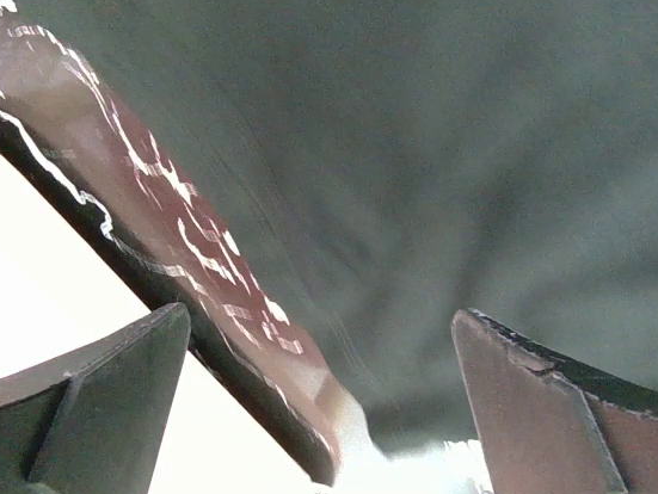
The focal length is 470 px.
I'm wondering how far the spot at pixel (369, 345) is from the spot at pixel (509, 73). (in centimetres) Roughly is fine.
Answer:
14
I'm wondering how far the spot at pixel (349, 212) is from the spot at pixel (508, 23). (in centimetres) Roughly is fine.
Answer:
9
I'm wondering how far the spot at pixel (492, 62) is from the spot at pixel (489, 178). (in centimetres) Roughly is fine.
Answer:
4
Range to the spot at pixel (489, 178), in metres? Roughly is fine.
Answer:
0.17
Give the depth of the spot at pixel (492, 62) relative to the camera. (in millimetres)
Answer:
147
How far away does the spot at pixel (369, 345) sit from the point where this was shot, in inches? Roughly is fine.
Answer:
9
